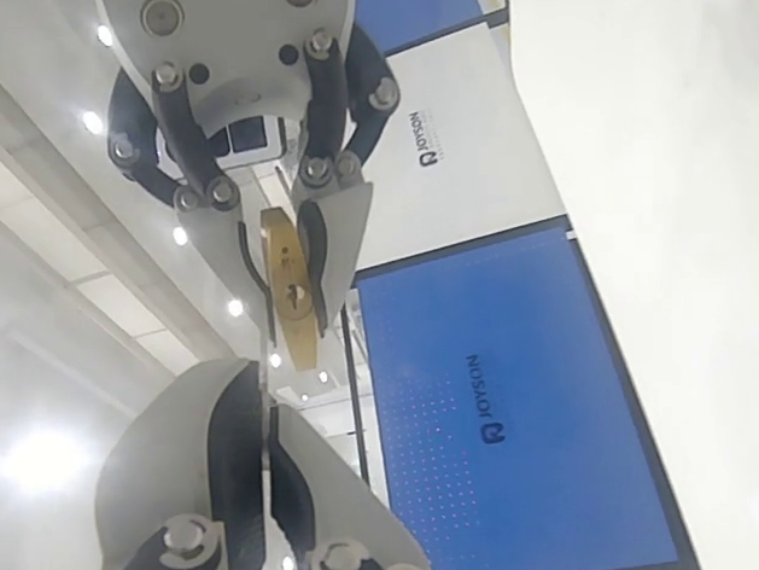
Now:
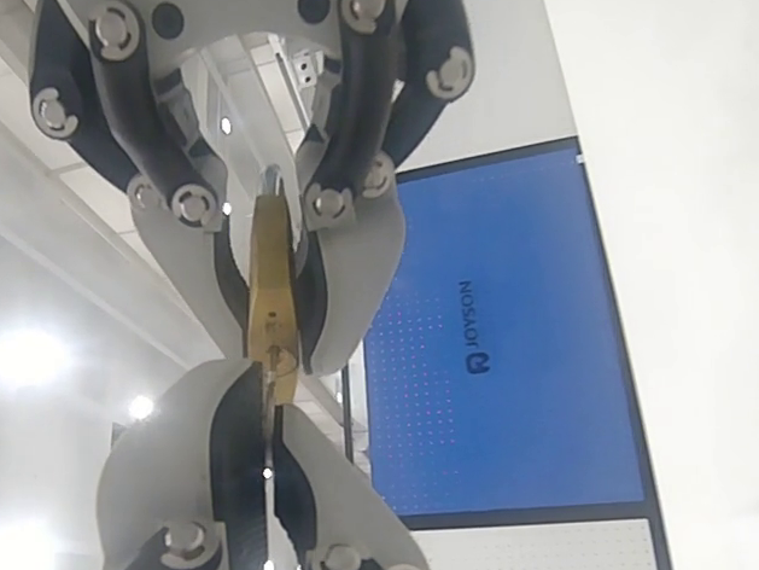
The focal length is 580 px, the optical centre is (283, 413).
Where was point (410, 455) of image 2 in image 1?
[433, 531]
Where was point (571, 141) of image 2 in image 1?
[561, 219]
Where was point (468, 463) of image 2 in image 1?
[492, 534]
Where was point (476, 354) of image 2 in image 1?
[490, 424]
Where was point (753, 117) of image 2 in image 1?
[700, 142]
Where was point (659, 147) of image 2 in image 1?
[628, 188]
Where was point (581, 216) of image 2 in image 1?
[575, 288]
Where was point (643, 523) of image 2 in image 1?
out of view
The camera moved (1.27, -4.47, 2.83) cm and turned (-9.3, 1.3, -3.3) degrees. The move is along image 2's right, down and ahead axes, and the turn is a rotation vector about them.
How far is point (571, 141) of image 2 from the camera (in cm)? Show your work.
Match in image 1: (561, 219)
Lens distortion: too large to triangulate
Depth by eye ~ 229.3 cm
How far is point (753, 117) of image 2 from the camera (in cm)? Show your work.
Match in image 1: (700, 142)
Lens distortion: too large to triangulate
Depth by eye ~ 24.9 cm
